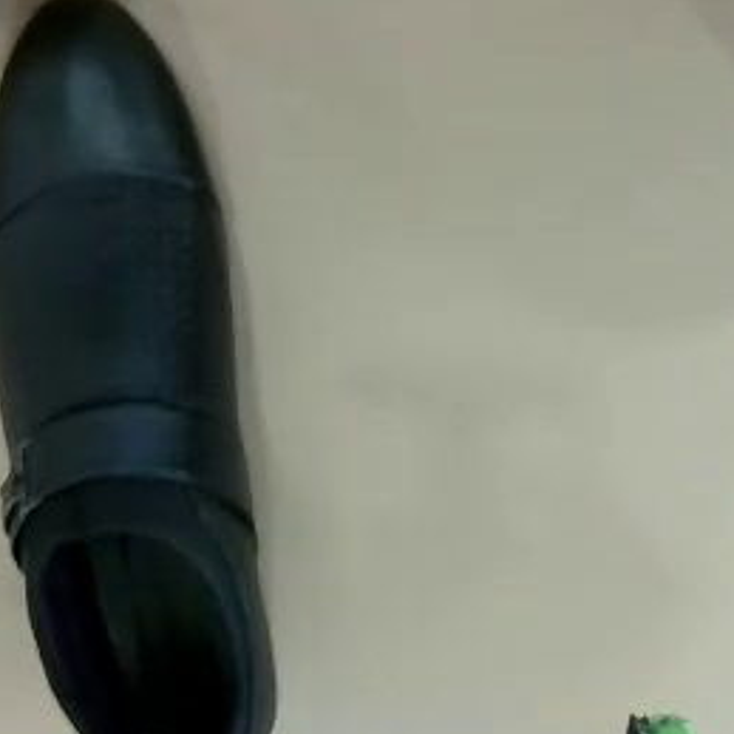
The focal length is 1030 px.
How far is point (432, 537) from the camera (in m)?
0.391
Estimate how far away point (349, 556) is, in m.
0.392
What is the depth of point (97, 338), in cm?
29.8
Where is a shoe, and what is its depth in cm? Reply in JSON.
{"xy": [126, 389], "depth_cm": 29.2}
